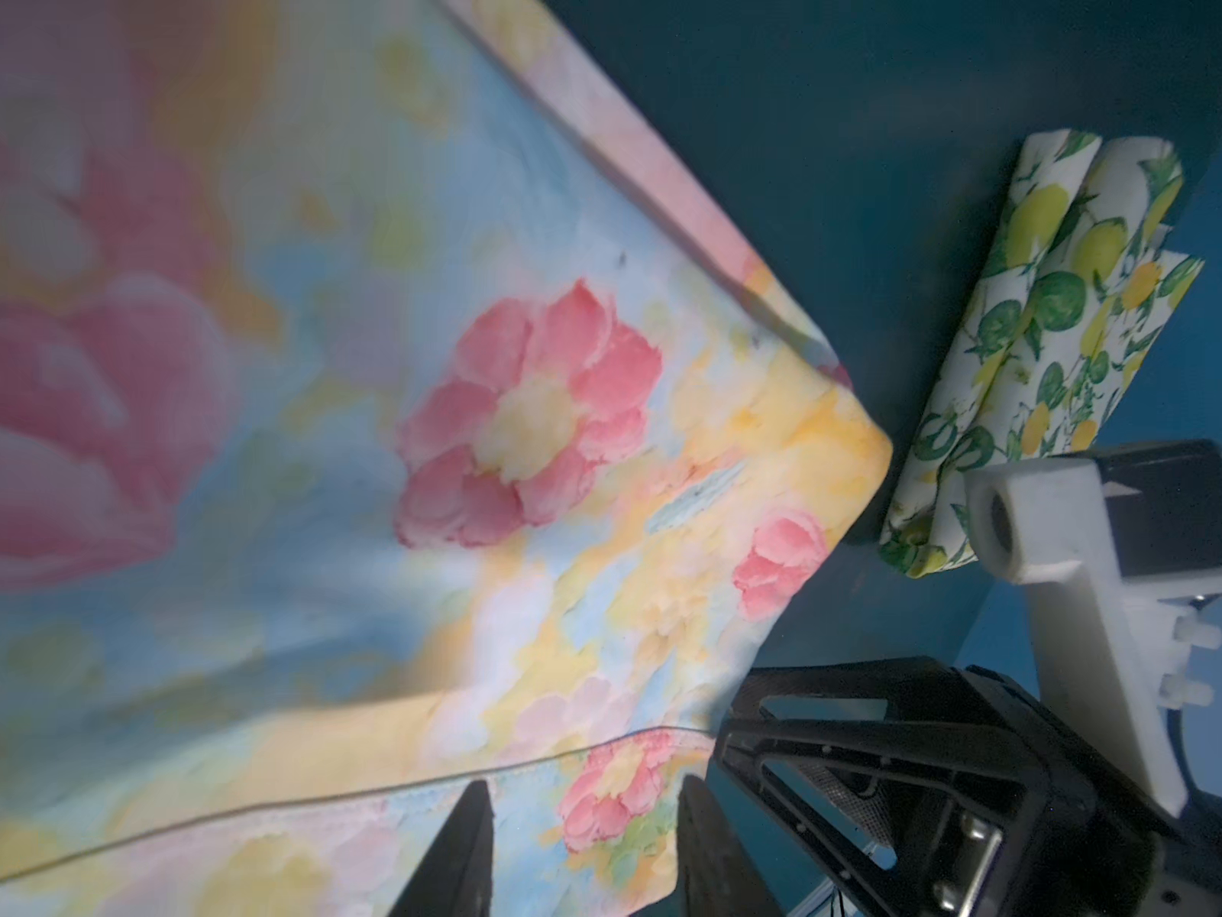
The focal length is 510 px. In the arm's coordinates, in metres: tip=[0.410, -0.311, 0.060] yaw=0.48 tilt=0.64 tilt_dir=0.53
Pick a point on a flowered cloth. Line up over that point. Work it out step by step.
Flowered cloth: pixel (357, 485)
Going straight down, the gripper lands at: (485, 664)
Error right in the picture ≈ -0.021 m
Error up in the picture ≈ 0.049 m
Picture right, in the arm's axes = (cos(yaw), sin(yaw)) = (cos(0.48), sin(0.48)) = (0.887, 0.462)
Picture up, in the arm's axes = (-sin(yaw), cos(yaw)) = (-0.462, 0.887)
Move = error right × picture right + error up × picture up = -0.021 × (0.887, 0.462) + 0.049 × (-0.462, 0.887) = (-0.041, 0.034) m
Target = tip + move = (0.410, -0.311) + (-0.041, 0.034) = (0.369, -0.277) m
Distance to move = √((-0.041)² + 0.034²) = 0.053 m
Lined up before the move (within 0.02 m)? 0.053 ≥ 0.02, so no
